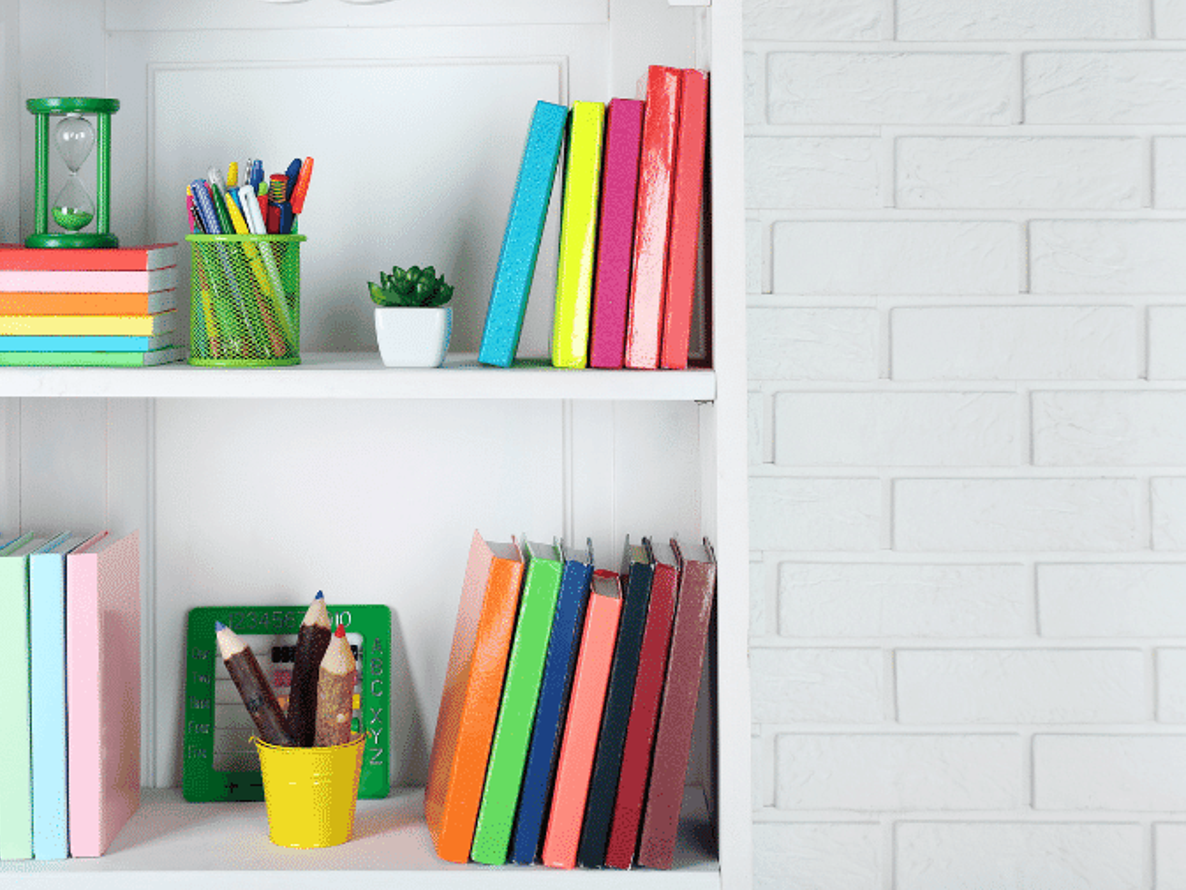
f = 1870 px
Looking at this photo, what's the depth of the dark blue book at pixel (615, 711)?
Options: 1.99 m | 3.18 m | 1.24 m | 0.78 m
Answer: 1.24 m
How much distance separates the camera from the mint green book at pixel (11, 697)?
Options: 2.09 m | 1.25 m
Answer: 1.25 m
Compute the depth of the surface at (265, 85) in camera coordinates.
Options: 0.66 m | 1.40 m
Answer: 1.40 m
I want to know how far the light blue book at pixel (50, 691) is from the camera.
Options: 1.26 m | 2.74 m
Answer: 1.26 m
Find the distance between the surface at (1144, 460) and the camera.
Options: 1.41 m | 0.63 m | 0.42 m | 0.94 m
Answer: 1.41 m
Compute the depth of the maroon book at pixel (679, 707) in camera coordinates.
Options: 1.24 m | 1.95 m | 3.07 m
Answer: 1.24 m
